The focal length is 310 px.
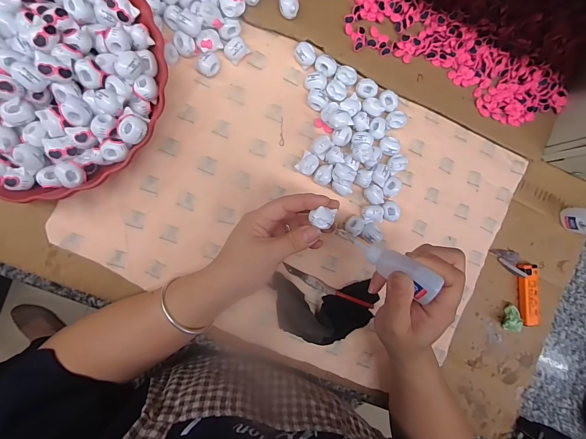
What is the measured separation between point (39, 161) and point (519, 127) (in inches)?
20.82

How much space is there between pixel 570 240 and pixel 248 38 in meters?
0.492

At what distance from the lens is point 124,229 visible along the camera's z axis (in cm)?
33.9

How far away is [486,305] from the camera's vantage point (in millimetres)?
408

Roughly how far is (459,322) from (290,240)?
269 millimetres

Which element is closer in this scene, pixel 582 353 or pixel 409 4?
pixel 409 4

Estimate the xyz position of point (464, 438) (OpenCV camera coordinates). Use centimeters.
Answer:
(18.7, 23.8, 34.2)

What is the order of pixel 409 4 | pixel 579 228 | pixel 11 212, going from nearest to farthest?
1. pixel 11 212
2. pixel 409 4
3. pixel 579 228

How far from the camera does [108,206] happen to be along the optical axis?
0.335m

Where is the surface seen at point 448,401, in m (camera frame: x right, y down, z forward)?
(0.167, 0.196, 0.338)

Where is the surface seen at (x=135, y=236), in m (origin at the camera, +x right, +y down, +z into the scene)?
(-0.172, 0.018, 0.342)

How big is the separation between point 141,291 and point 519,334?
0.469 metres

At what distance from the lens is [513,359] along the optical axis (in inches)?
16.28

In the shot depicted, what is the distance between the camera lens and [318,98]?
354 millimetres

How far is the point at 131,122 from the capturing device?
0.918ft

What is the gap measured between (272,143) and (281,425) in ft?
0.929

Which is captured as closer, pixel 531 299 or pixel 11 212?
pixel 11 212

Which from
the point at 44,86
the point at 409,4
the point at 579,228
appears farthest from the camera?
the point at 579,228

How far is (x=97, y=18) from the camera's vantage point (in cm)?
30.7

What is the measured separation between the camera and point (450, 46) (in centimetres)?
37.0

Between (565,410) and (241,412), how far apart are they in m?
0.454

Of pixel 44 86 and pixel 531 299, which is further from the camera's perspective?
pixel 531 299

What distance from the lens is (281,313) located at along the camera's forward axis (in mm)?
364
